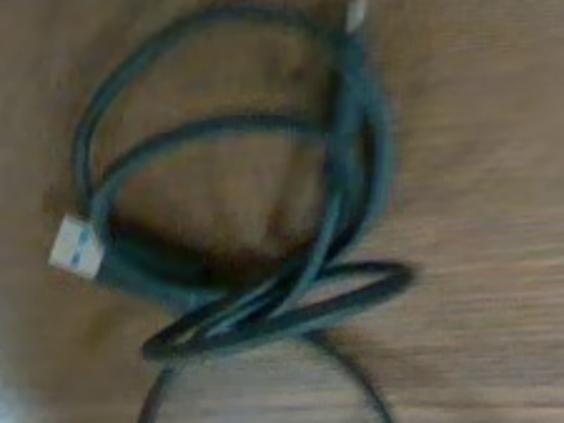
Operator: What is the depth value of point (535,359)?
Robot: About 197 mm from the camera.
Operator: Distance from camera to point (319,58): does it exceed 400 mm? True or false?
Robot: False.
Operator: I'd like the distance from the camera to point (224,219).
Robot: Roughly 210 mm from the viewpoint.
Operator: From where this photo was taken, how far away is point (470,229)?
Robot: About 191 mm from the camera.
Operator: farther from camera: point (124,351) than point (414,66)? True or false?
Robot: True.
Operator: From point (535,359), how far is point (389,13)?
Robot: About 91 mm.
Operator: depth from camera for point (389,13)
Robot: 180 mm or so.
